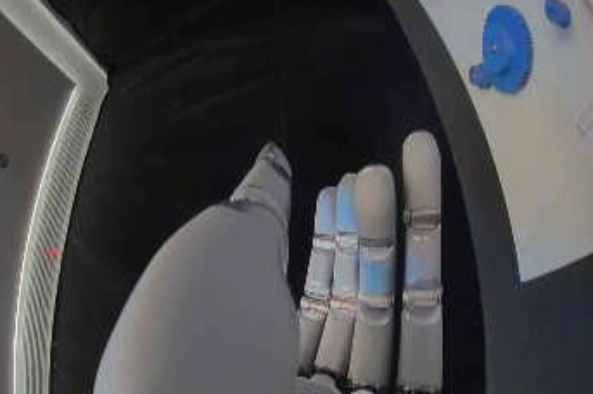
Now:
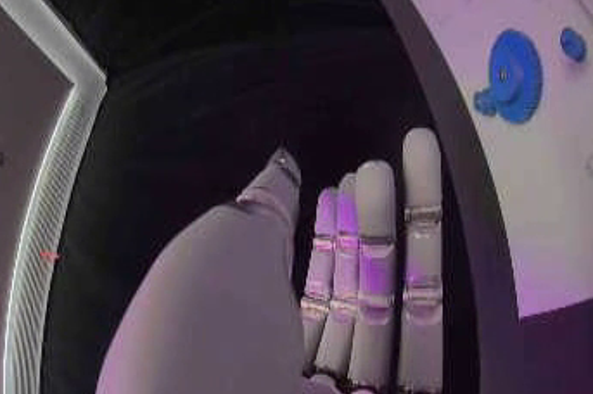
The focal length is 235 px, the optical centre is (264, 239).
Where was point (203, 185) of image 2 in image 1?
[207, 177]
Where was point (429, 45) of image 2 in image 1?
[426, 27]
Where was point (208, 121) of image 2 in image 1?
[210, 114]
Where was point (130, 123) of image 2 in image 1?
[132, 120]
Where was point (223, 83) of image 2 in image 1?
[224, 75]
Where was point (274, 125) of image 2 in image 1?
[275, 114]
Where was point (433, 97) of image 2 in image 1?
[431, 78]
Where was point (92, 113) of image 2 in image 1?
[94, 111]
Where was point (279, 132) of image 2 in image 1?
[280, 126]
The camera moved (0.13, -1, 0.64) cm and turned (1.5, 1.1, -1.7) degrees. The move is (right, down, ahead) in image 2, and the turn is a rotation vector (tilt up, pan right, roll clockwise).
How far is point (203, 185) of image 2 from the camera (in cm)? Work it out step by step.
In image 1: (207, 177)
Lens distortion: too large to triangulate
Depth: about 72.2 cm
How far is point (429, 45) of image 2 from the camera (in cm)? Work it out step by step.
In image 1: (426, 27)
Lens distortion: too large to triangulate
Depth: about 22.4 cm
